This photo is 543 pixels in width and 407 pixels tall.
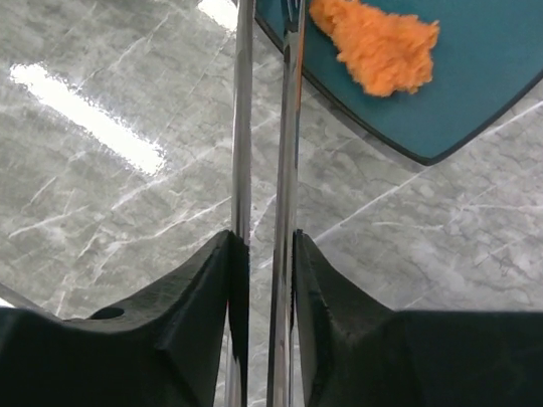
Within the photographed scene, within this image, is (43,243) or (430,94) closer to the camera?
(430,94)

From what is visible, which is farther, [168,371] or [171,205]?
[171,205]

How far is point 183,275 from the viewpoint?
0.333 feet

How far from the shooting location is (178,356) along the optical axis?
7.3 cm

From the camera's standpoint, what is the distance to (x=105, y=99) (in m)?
0.226

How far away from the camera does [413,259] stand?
0.258 metres

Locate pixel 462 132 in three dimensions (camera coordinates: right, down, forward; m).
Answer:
(0.107, -0.040, 0.218)

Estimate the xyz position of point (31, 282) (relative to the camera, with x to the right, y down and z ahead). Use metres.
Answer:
(-0.151, 0.050, 0.250)

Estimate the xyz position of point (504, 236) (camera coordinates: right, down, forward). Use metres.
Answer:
(0.153, 0.022, 0.257)

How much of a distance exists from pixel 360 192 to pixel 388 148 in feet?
0.105

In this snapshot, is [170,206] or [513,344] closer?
[513,344]

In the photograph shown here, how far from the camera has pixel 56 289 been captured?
25.2 centimetres

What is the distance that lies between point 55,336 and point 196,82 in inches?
8.06

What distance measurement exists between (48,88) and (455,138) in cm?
23.1

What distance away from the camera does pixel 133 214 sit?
24.3 cm

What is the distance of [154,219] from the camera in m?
0.244

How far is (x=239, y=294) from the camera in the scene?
0.465 feet

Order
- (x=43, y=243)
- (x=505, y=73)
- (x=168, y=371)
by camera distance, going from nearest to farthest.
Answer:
(x=168, y=371) < (x=505, y=73) < (x=43, y=243)

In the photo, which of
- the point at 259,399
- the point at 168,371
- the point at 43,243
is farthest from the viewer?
the point at 259,399

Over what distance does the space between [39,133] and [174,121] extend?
7.9 centimetres

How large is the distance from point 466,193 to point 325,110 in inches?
4.15

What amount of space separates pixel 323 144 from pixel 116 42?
5.18 inches

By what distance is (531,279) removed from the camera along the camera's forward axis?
0.266 meters
